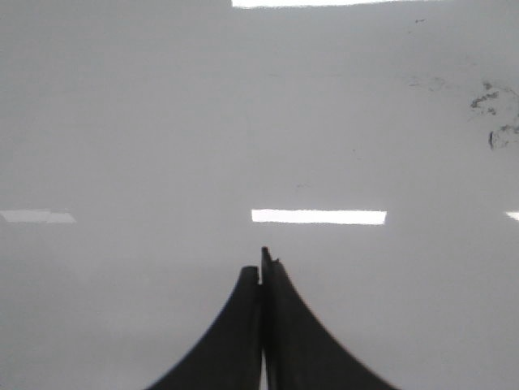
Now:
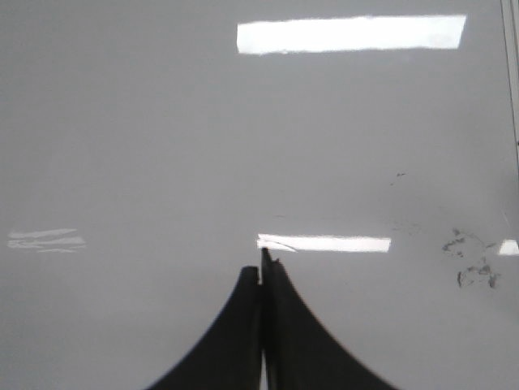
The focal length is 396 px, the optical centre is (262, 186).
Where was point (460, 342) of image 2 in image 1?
[493, 212]
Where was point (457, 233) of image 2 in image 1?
[489, 87]
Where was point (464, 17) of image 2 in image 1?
out of view
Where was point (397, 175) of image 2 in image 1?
[415, 21]
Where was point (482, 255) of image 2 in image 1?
[518, 112]
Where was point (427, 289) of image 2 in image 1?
[452, 153]
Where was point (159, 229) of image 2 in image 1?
[125, 96]
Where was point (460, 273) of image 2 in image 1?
[492, 133]
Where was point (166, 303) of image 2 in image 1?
[135, 183]
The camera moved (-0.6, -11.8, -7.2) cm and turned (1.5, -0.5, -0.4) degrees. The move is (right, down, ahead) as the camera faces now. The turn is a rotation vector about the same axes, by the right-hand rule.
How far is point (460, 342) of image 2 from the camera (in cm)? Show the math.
In image 1: (493, 212)
Lens distortion: small
With the camera's turn undone = (493, 212) rotated by (-1.5, 0.5, 0.4) degrees = (498, 224)
Parallax in y = 224 - 342 = -118 px
Pixels from centre = 224 - 186 = 38 px
Depth = (focal length · move down - pixels from centre · move ahead) / parallax = (396 · (-11.8) - 38 · (-7.2)) / (-118) = (-4672.8 - (-273.6)) / (-118) = -4399.2 / (-118) = 37.3 cm
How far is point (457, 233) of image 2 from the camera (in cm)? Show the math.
In image 1: (489, 87)
Lens distortion: small
With the camera's turn undone = (489, 87) rotated by (-1.5, 0.5, 0.4) degrees = (493, 99)
Parallax in y = 99 - 233 = -134 px
Pixels from centre = 99 - 186 = -87 px
Depth = (focal length · move down - pixels from centre · move ahead) / parallax = (396 · (-11.8) - (-87) · (-7.2)) / (-134) = (-4672.8 - 626.4) / (-134) = -5299.2 / (-134) = 39.5 cm
